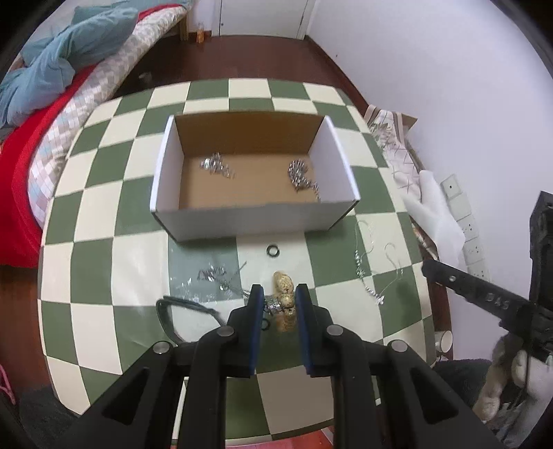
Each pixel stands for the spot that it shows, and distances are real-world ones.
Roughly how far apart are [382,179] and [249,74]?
1.249 meters

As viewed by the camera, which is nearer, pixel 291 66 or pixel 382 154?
pixel 382 154

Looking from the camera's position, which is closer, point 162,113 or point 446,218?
point 162,113

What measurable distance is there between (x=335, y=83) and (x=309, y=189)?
1.426 meters

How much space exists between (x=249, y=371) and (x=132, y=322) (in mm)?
180

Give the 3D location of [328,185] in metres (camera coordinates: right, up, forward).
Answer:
(0.057, 0.056, 0.235)

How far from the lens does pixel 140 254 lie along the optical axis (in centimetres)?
19.7

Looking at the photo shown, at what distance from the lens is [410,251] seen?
0.260m

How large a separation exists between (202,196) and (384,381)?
23.7cm

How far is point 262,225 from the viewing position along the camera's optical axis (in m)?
0.204

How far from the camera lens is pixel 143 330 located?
17.0cm

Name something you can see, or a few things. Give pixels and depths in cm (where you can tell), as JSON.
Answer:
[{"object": "bed", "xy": [52, 114]}, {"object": "dark band", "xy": [183, 302]}, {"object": "open white cardboard box", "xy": [242, 221], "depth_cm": 18.8}, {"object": "small dark ring", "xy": [273, 250]}, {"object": "tan bead bracelet", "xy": [285, 301]}]

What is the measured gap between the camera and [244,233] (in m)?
0.221

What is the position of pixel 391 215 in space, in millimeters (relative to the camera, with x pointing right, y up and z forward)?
(164, 28, 275)

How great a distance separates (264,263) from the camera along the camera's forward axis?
0.220 metres

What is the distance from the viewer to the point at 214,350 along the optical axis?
2.69 inches

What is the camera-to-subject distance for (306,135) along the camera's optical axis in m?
0.248

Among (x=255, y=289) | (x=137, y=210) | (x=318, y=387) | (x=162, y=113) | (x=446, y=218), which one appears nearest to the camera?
(x=255, y=289)
